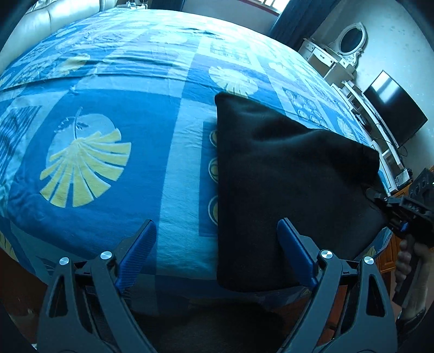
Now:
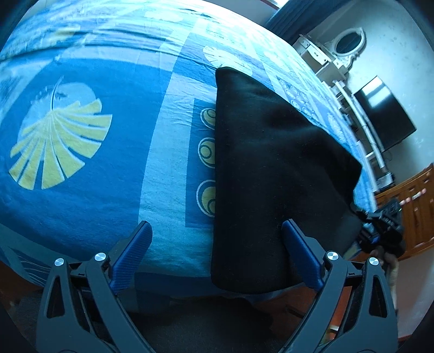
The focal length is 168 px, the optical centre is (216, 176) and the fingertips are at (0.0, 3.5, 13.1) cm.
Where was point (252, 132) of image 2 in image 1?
[246, 148]
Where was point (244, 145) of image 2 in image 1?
[239, 159]
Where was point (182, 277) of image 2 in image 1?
[197, 279]
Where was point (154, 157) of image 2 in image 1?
[170, 178]
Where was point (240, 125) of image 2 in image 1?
[234, 143]
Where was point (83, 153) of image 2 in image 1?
[108, 176]
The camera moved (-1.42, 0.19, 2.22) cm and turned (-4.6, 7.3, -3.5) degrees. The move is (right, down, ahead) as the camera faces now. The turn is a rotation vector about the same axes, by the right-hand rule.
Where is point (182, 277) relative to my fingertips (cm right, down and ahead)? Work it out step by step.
Same point in image 1: (197, 279)
Lens distortion: too large to triangulate
Estimated depth ≈ 12.1 cm
Right of the camera ≈ -2.8 cm
Down from the camera ≈ 8.5 cm
Offset = (right, down, depth) − fingertips = (-2.8, 8.5, 12.1) − (0.0, 3.5, 13.1) = (-2.8, 5.0, -1.0) cm
If I closed now, would that point be between the fingertips? no
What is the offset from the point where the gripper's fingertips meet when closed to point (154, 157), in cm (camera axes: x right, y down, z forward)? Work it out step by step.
Same point in image 1: (170, 178)
Lens distortion: small
Without the rotation = (170, 178) rotated by (4.6, -7.3, 3.5) degrees = (146, 161)
Disparity in x = 146 − 154 = -8 px, too small to triangulate
Estimated depth ≈ 14.5 cm
Right of the camera ≈ -5.6 cm
Down from the camera ≈ -1.7 cm
Offset = (right, down, depth) − fingertips = (-5.6, -1.7, 14.5) − (0.0, 3.5, 13.1) = (-5.6, -5.2, 1.4) cm
If I closed now, would that point be between the fingertips? no
